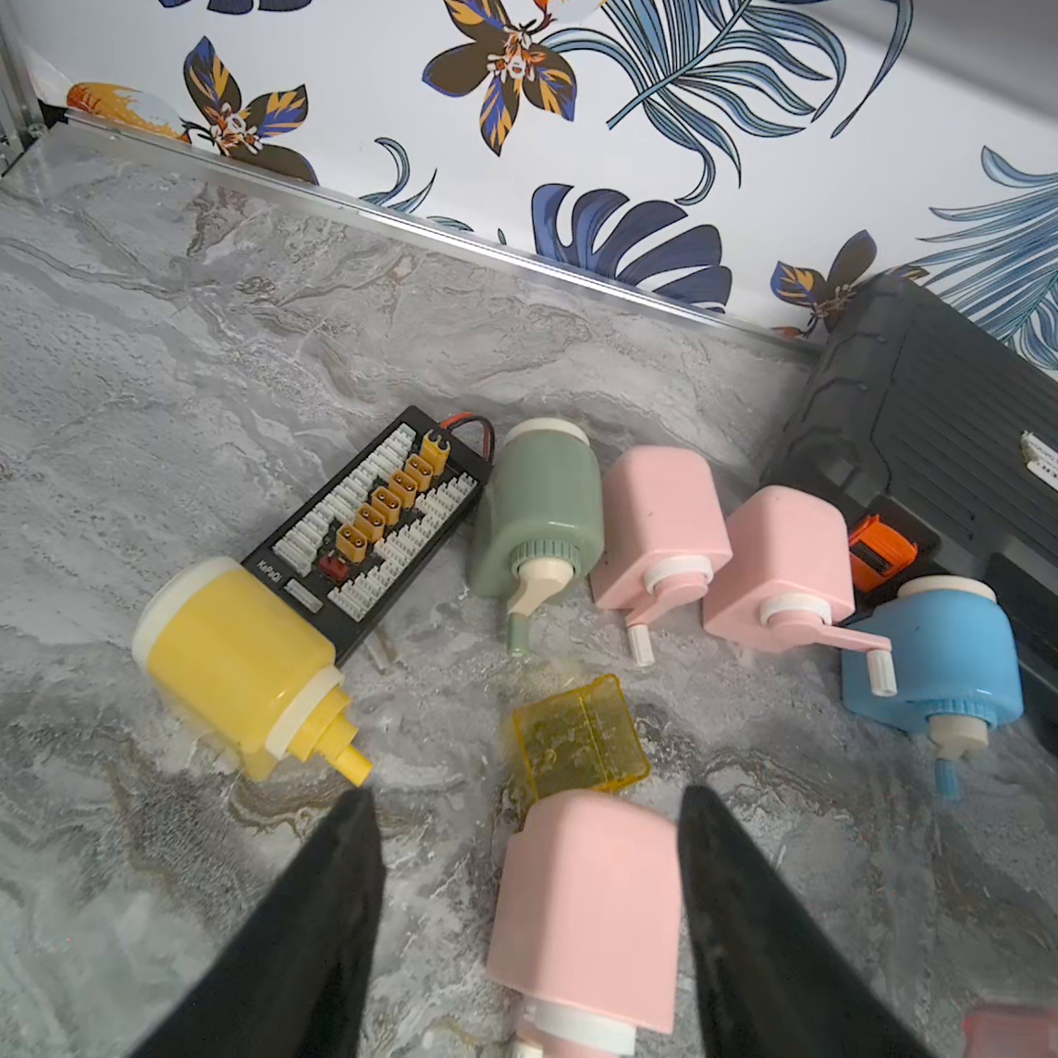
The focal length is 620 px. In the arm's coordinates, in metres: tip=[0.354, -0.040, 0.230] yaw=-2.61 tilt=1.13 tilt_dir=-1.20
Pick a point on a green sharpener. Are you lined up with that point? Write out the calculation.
Green sharpener: pixel (545, 516)
Going straight down, the gripper lands at: (373, 910)
Offset right in the image ≈ 0.050 m
Offset up in the image ≈ 0.141 m
Image right, in the arm's axes = (cos(yaw), sin(yaw)) = (cos(-2.61), sin(-2.61)) = (-0.862, -0.507)
Image up, in the arm's axes = (-sin(yaw), cos(yaw)) = (0.507, -0.862)
Move = offset right * image right + offset up * image up = 0.050 * (-0.862, -0.507) + 0.141 * (0.507, -0.862) = (0.028, -0.147) m
New position = tip + move = (0.354, -0.040) + (0.028, -0.147) = (0.382, -0.187) m
Length of the move = sqrt(0.028^2 + (-0.147)^2) = 0.150 m
Lined up (within 0.02 m)? 0.150 >= 0.02, so no
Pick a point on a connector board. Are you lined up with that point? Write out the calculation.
Connector board: pixel (375, 524)
Going straight down, the gripper lands at: (373, 910)
Offset right in the image ≈ -0.024 m
Offset up in the image ≈ 0.159 m
Image right, in the arm's axes = (cos(yaw), sin(yaw)) = (cos(-2.61), sin(-2.61)) = (-0.862, -0.507)
Image up, in the arm's axes = (-sin(yaw), cos(yaw)) = (0.507, -0.862)
Move = offset right * image right + offset up * image up = -0.024 * (-0.862, -0.507) + 0.159 * (0.507, -0.862) = (0.101, -0.125) m
New position = tip + move = (0.354, -0.040) + (0.101, -0.125) = (0.455, -0.165) m
Length of the move = sqrt(0.101^2 + (-0.125)^2) = 0.161 m
Lined up (within 0.02 m)? 0.161 >= 0.02, so no
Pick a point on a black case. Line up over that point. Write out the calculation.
Black case: pixel (1050, 572)
Going straight down, the gripper lands at: (373, 910)
Offset right in the image ≈ 0.385 m
Offset up in the image ≈ 0.166 m
Image right, in the arm's axes = (cos(yaw), sin(yaw)) = (cos(-2.61), sin(-2.61)) = (-0.862, -0.507)
Image up, in the arm's axes = (-sin(yaw), cos(yaw)) = (0.507, -0.862)
Move = offset right * image right + offset up * image up = 0.385 * (-0.862, -0.507) + 0.166 * (0.507, -0.862) = (-0.248, -0.338) m
New position = tip + move = (0.354, -0.040) + (-0.248, -0.338) = (0.106, -0.378) m
Length of the move = sqrt((-0.248)^2 + (-0.338)^2) = 0.419 m
Lined up to begin with (within 0.02 m)? 0.419 >= 0.02, so no
